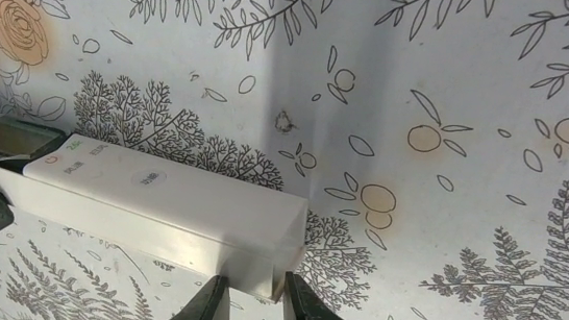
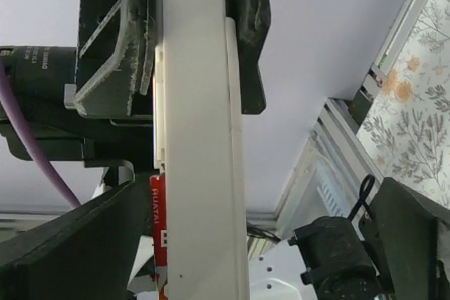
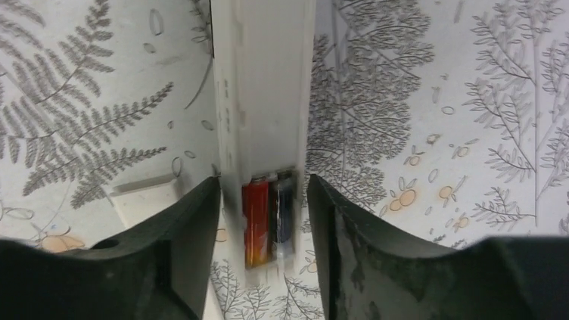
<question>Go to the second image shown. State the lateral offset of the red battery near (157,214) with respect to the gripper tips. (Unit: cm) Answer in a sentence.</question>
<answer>The TCP must translate sideways to align with the red battery near (157,214), by 2.8 centimetres left.</answer>
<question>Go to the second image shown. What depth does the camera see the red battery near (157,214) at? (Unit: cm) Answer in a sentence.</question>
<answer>The z-distance from the camera to the red battery near (157,214) is 12.0 centimetres.</answer>
